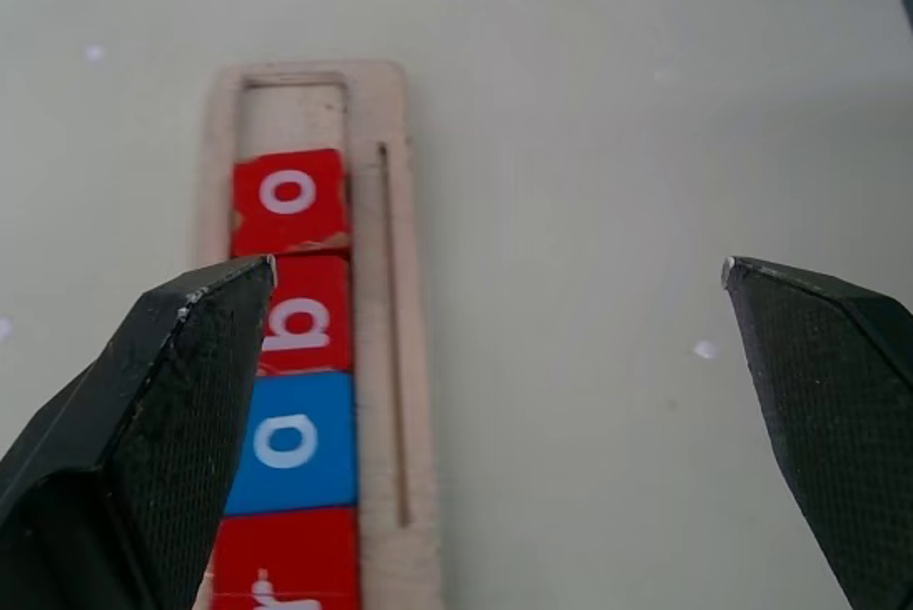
Of the red tile at 291,211 and the blue block at 297,455, nearest the camera position is the blue block.
The real-world width of the red tile at 291,211 is close to 1 inch.
Along the camera's viewing axis, the wooden tray is 8 inches out.
